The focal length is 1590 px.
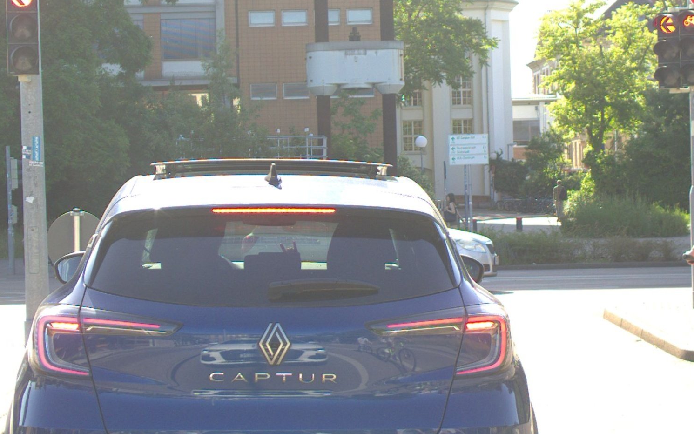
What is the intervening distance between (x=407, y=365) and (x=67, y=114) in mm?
48608

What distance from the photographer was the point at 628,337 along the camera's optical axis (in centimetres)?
1566

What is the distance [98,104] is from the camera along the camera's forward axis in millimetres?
52686

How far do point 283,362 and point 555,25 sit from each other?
7572 centimetres

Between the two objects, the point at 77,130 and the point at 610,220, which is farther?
the point at 77,130

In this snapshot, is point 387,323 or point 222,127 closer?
point 387,323

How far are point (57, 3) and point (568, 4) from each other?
3159 cm

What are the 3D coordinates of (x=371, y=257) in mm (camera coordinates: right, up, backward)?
(76, -126, -4939)

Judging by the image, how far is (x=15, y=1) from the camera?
51.6 m

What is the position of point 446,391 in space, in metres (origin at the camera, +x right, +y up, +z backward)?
(0.31, -0.54, -5.00)

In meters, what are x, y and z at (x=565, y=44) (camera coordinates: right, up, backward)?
(10.71, 8.38, -78.33)

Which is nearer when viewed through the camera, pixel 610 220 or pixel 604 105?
pixel 610 220

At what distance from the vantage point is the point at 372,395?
4.91 m

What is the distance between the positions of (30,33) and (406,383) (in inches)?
2413

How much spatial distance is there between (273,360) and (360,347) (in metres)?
0.28

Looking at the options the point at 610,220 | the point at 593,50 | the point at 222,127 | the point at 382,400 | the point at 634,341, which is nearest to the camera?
the point at 382,400

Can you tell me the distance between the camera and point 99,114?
54329 millimetres

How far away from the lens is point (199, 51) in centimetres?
7939

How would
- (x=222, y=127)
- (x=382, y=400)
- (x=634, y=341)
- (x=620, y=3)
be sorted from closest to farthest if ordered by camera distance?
(x=382, y=400) < (x=634, y=341) < (x=222, y=127) < (x=620, y=3)

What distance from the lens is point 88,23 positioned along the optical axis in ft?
177

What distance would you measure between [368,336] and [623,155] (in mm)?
70487

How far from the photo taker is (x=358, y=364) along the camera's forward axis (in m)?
4.87

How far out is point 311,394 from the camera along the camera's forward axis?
4897 millimetres
